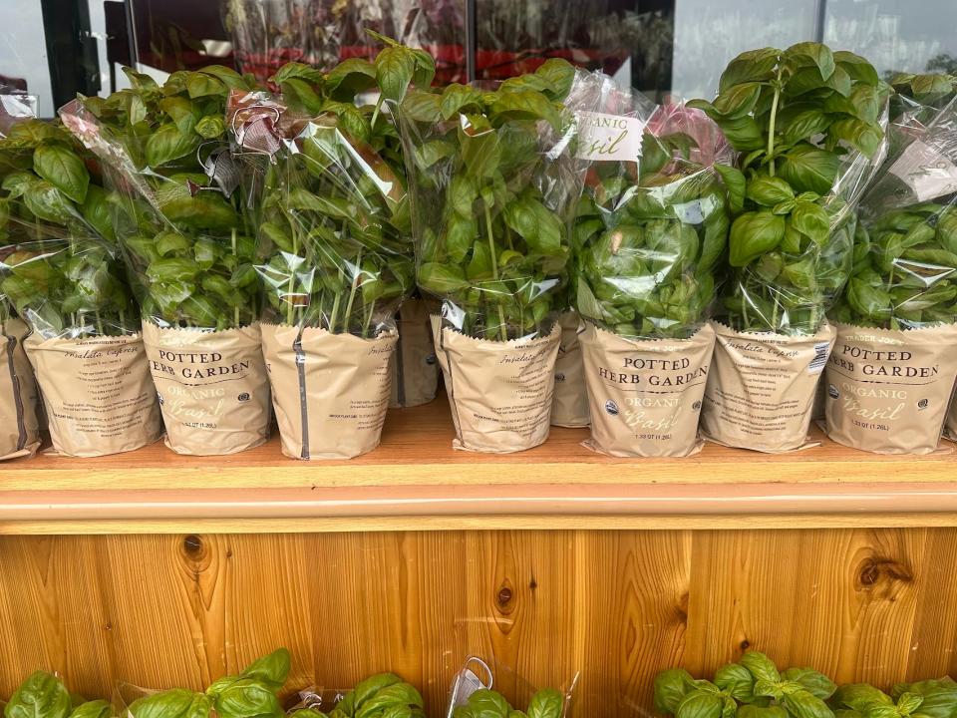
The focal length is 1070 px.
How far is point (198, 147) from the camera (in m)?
1.02
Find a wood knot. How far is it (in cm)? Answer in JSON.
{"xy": [882, 574], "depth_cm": 114.5}
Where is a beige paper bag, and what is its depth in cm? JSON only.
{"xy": [763, 388], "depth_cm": 106.6}
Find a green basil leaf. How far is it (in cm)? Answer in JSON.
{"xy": [62, 171], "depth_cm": 104.6}
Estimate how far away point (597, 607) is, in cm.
117.0
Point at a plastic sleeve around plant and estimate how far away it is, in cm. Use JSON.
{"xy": [493, 201], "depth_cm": 100.2}
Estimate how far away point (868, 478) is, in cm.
108.4
